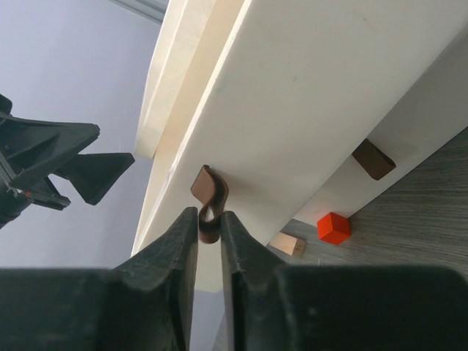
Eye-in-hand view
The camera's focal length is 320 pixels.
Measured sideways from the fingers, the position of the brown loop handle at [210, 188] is 0.1 centimeters to the right.
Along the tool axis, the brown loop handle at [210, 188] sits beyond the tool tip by 1.5 centimeters.
